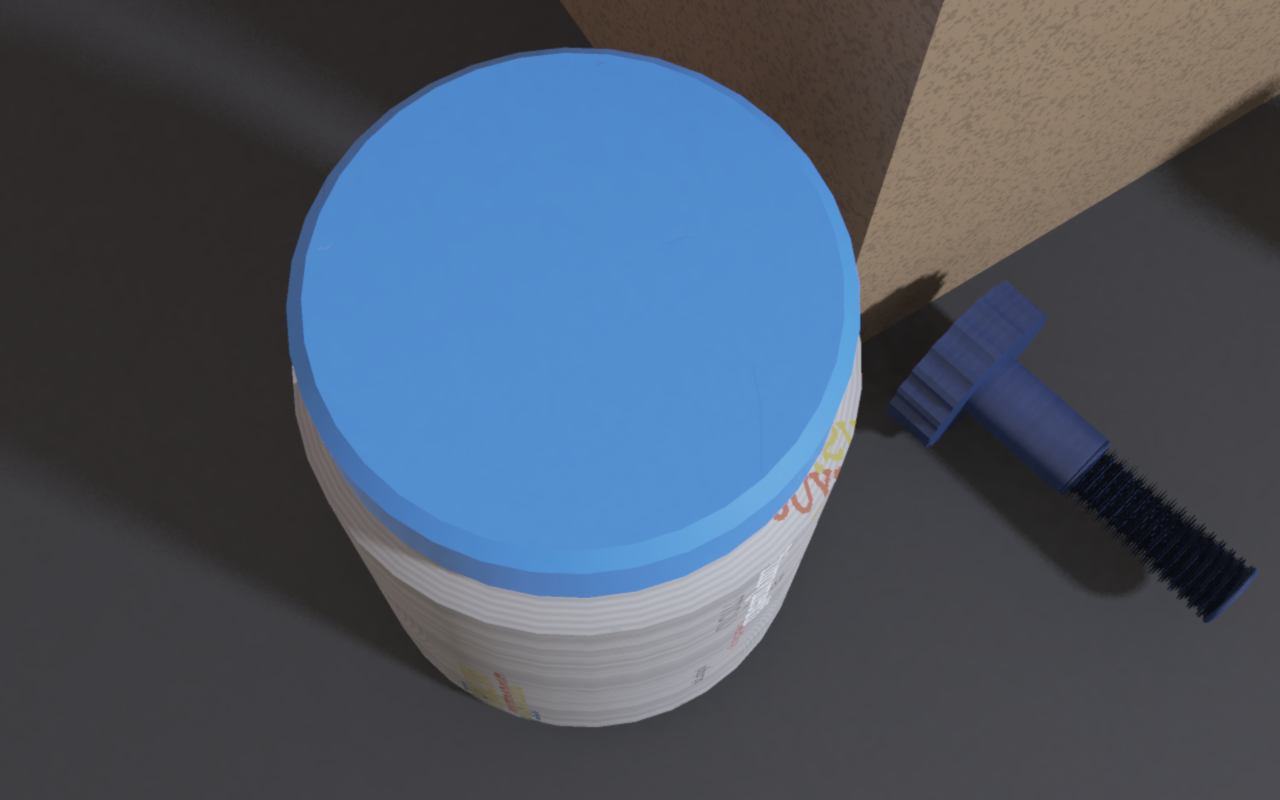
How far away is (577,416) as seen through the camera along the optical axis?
17.0 centimetres

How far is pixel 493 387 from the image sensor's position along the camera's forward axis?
171mm

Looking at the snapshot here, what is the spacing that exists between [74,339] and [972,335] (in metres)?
0.151

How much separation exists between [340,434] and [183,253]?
0.409ft

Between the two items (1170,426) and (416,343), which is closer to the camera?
(416,343)

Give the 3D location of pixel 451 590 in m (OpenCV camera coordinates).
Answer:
(-0.022, 0.022, 0.182)

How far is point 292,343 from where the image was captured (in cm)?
17.4

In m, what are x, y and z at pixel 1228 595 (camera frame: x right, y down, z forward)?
(0.090, 0.030, 0.242)

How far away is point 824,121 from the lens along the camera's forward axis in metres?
0.218

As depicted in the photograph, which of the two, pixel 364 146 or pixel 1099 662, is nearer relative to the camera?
pixel 364 146

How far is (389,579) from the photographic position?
19.3 cm

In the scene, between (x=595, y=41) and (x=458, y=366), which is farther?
(x=595, y=41)

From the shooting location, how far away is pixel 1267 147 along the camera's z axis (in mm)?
291

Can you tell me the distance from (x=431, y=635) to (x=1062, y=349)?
0.413 feet

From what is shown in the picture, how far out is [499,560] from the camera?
0.166 metres

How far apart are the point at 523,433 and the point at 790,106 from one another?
8.0 centimetres

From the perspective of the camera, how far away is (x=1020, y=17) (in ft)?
0.620
